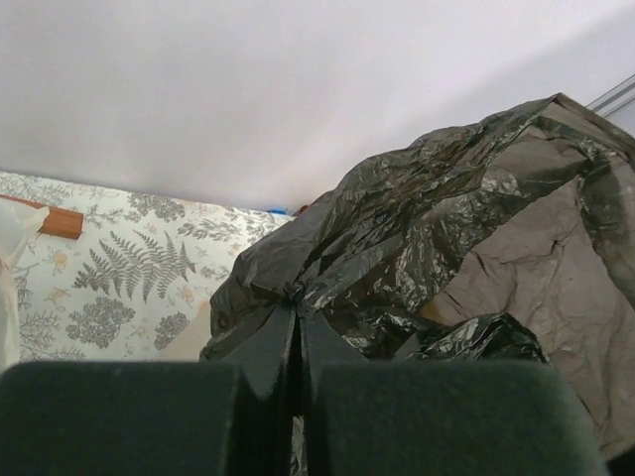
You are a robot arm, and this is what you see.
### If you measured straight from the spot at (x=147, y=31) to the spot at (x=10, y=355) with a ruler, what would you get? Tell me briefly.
Close to 0.293 metres.

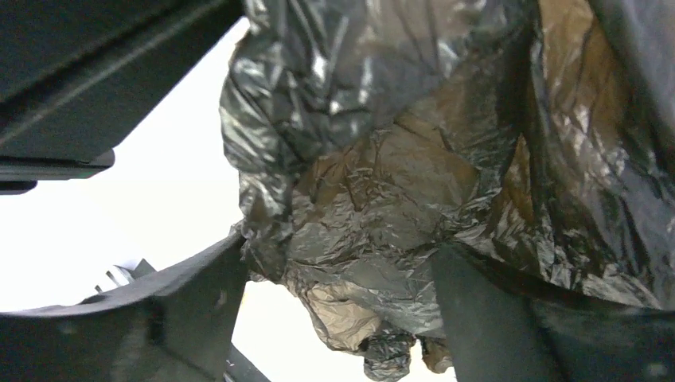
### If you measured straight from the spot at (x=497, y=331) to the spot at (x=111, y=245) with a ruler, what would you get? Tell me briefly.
Close to 0.699 metres.

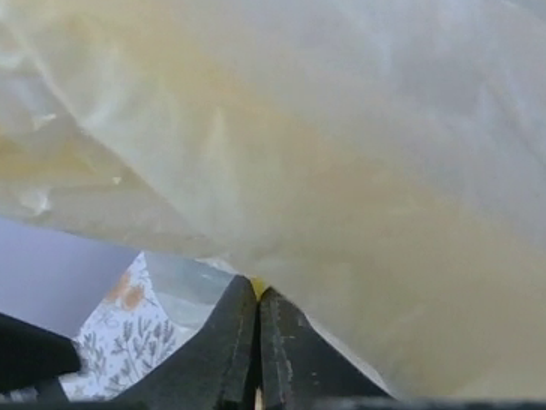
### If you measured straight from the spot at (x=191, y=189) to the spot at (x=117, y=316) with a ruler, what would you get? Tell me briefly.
Close to 0.534 metres.

